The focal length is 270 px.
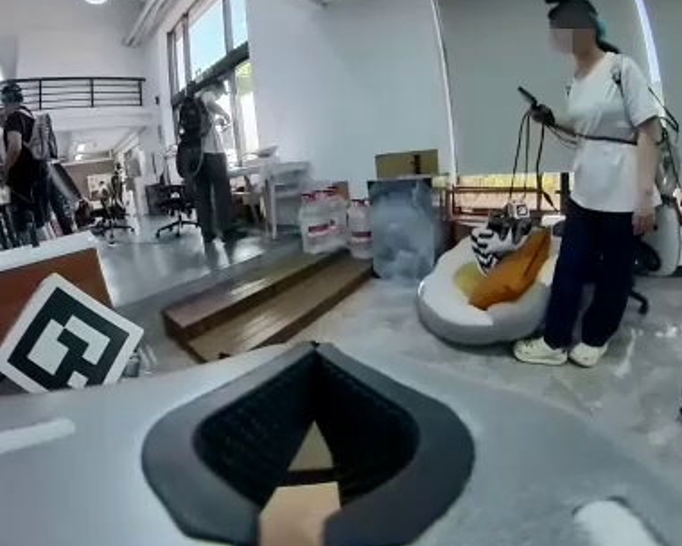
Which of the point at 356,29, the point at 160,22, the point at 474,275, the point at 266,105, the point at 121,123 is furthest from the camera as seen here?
the point at 121,123

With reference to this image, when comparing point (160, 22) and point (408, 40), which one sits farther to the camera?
point (160, 22)

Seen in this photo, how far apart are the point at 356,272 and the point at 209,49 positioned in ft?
15.184

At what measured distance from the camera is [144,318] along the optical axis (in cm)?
143.0

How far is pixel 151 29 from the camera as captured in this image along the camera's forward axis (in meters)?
3.681

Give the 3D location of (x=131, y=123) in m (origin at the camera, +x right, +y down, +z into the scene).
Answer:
(-5.044, -3.399, 4.733)

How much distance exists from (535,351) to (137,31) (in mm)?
8267

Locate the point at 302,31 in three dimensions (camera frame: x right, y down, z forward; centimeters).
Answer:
(-36.4, -250.9, 212.1)

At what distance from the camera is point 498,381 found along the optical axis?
1.107m

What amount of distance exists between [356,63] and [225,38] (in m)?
2.741

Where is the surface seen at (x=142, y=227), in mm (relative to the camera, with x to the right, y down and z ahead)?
(-3206, -620, 3699)

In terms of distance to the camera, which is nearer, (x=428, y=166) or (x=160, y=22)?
(x=428, y=166)

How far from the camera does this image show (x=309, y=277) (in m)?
2.065

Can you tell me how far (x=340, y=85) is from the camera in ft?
7.236

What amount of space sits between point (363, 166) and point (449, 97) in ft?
3.240

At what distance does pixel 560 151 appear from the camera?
161.7cm

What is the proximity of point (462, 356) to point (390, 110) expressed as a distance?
198.4 centimetres

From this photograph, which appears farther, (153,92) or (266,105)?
(153,92)

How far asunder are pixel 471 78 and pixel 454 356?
202.2 centimetres

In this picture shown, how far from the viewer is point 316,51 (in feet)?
7.087

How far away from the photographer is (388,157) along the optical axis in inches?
87.98

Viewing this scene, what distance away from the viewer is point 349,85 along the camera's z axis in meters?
2.166

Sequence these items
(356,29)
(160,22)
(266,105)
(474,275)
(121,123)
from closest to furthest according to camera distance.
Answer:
1. (474,275)
2. (356,29)
3. (266,105)
4. (160,22)
5. (121,123)
